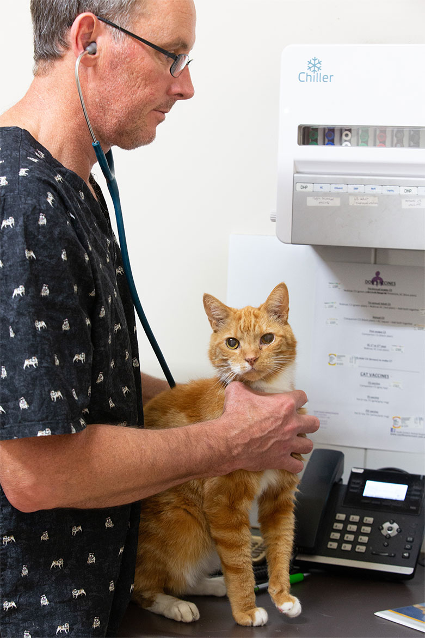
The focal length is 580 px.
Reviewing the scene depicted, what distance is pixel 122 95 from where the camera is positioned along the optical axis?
3.01 feet

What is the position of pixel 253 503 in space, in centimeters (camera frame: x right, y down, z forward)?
(8, 37, 117)

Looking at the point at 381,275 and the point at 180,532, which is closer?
the point at 180,532

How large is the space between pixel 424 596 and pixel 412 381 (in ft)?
1.78

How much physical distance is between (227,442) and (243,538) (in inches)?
9.9

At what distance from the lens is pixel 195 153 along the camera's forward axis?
5.39 ft

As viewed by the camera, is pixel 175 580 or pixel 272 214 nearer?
pixel 175 580

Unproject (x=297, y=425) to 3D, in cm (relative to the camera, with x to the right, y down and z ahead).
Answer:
(16, 19, 105)

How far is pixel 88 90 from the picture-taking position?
0.90 m

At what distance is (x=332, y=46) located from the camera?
1.18 meters

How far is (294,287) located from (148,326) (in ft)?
1.96

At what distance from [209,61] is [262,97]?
0.59 ft

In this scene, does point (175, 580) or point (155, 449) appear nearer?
point (155, 449)

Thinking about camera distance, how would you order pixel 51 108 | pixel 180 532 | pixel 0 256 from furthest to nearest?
pixel 180 532 → pixel 51 108 → pixel 0 256

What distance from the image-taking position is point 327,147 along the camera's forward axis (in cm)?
121

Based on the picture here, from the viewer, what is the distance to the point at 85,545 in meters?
0.89

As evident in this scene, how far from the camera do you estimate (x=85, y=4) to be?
896mm

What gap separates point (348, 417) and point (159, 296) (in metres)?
0.64

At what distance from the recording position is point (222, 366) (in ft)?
3.95

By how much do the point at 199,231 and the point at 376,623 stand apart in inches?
42.0

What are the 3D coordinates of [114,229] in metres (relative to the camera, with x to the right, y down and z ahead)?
(-0.29, -0.26, 1.67)

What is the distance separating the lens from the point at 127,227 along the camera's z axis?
1722mm

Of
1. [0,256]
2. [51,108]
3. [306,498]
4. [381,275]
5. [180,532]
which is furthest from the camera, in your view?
[381,275]
